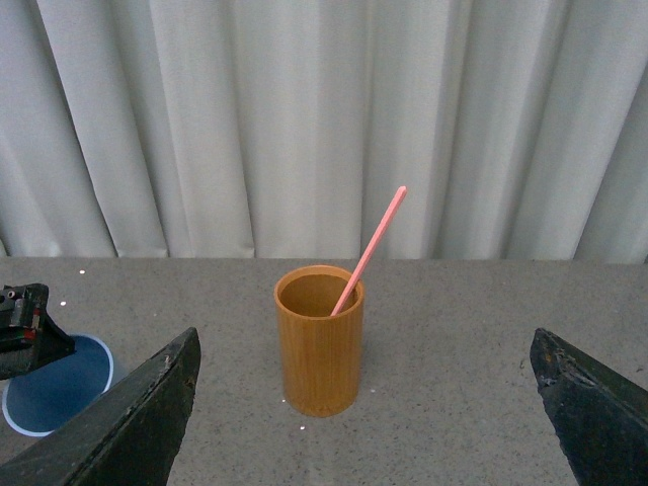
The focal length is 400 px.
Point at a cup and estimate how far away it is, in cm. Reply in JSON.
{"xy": [320, 343], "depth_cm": 34.8}
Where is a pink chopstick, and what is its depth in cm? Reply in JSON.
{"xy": [399, 196], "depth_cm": 35.3}
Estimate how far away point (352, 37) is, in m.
0.49
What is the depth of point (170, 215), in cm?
63.5
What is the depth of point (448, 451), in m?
0.37
